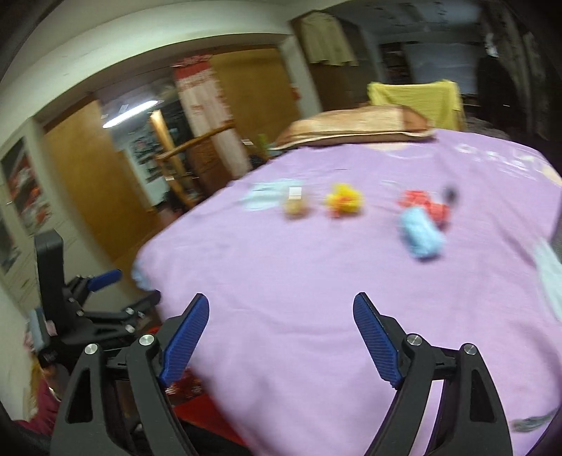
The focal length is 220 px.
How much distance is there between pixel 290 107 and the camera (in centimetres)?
233.4

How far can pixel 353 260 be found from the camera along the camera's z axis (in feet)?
0.819

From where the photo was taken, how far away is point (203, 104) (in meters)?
1.596

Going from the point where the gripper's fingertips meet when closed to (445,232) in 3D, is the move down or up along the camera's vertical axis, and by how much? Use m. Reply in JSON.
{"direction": "up", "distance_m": 0.045}

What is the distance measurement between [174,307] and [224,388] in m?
0.152

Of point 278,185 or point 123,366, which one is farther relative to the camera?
point 278,185

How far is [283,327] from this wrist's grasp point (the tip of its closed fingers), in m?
0.092

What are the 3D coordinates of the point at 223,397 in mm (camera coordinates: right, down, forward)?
(-53, 144, 152)

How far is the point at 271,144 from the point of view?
2260mm

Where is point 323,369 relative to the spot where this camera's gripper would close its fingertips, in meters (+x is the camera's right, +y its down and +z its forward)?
(0.033, 0.073, 0.027)

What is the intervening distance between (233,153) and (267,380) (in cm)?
208.9

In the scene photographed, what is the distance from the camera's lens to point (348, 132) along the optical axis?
24.96 inches

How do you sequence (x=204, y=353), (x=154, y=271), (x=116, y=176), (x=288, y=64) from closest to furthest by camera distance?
(x=204, y=353), (x=154, y=271), (x=116, y=176), (x=288, y=64)

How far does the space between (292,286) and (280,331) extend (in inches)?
2.40

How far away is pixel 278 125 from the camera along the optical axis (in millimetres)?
2294

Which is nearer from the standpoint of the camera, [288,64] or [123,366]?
[123,366]

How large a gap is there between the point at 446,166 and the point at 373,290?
37.6 cm

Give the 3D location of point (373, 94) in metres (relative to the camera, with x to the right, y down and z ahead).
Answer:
(0.565, -0.894, 1.032)

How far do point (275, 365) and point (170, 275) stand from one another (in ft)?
0.829

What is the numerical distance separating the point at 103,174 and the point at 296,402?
1.890 m

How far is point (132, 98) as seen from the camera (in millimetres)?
1886

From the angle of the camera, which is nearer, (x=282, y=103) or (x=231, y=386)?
(x=231, y=386)

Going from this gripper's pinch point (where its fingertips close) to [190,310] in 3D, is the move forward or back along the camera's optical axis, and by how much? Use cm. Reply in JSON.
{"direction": "back", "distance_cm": 3.5}

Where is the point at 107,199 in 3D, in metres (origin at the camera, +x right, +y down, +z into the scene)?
(-1.394, -0.318, 1.276)

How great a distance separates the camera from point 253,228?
1.261 ft

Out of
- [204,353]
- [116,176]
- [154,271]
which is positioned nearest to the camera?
[204,353]

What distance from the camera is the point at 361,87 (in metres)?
2.119
